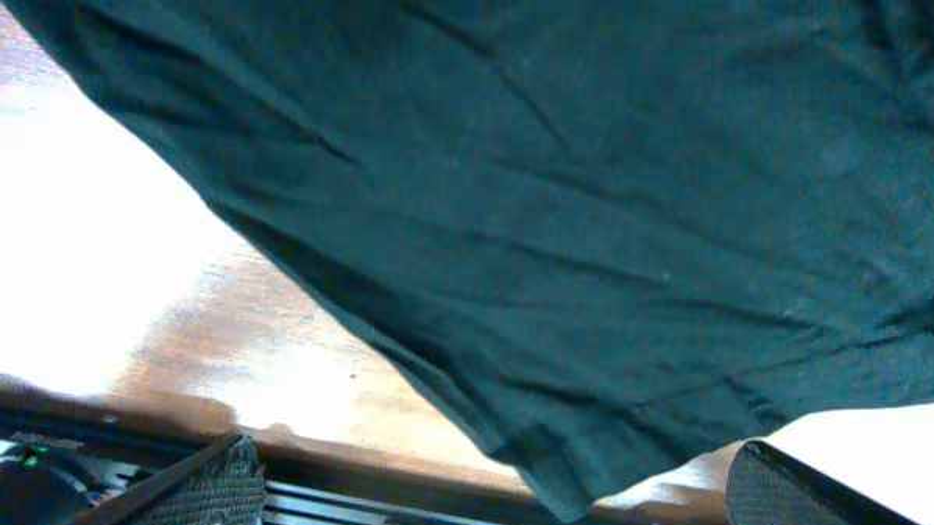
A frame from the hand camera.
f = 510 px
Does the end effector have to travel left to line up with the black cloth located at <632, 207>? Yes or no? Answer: No
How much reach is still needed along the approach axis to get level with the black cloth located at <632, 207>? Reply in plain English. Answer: I'd say 14.7cm.
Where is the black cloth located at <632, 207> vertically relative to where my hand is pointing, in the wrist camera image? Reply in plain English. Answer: 0.6cm up in the tool frame.
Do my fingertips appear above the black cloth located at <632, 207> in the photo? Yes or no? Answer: No.
